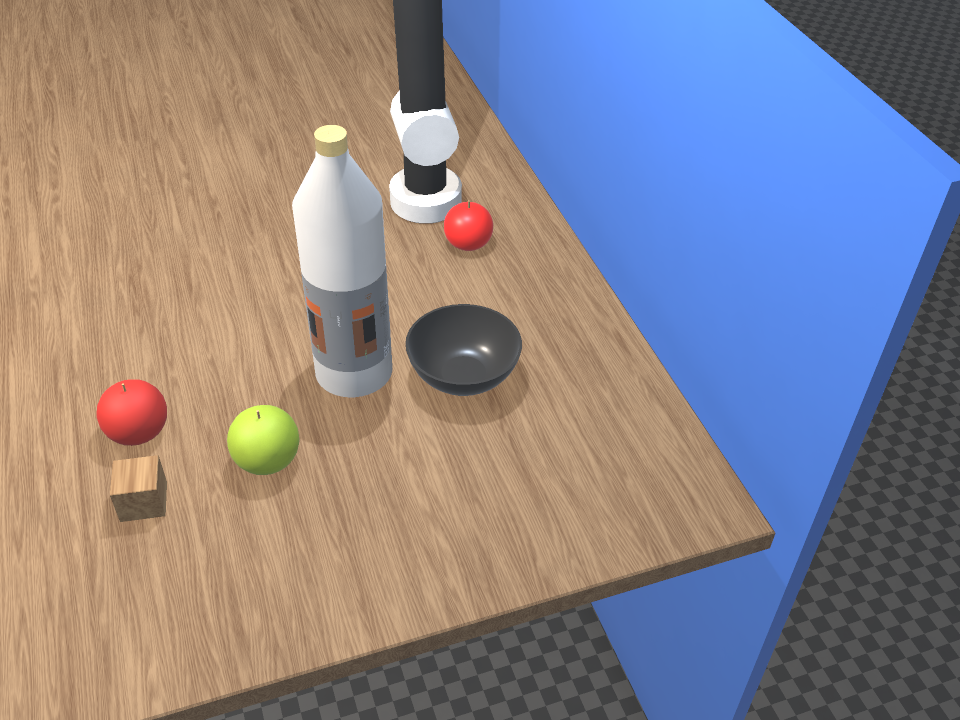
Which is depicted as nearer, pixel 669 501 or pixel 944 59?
pixel 669 501

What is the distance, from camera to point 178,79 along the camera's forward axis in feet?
5.327

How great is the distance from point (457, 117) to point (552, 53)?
0.226m

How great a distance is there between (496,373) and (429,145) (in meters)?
0.325

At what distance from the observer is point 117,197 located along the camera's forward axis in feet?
4.581

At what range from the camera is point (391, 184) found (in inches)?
53.95

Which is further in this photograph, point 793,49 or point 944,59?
point 944,59

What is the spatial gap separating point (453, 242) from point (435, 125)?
5.79 inches

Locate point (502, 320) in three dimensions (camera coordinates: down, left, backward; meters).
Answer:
(-0.045, -0.026, -1.164)

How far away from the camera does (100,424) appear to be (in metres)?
1.051

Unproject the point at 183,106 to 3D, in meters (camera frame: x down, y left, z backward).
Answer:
(-0.389, 0.455, -1.566)

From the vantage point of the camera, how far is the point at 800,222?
91.2 cm

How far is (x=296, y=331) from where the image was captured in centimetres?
121.2

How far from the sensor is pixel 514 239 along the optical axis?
52.92 inches

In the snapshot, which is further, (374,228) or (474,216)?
(474,216)

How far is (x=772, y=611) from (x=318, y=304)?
0.599 m

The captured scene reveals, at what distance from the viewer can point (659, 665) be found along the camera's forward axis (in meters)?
1.510
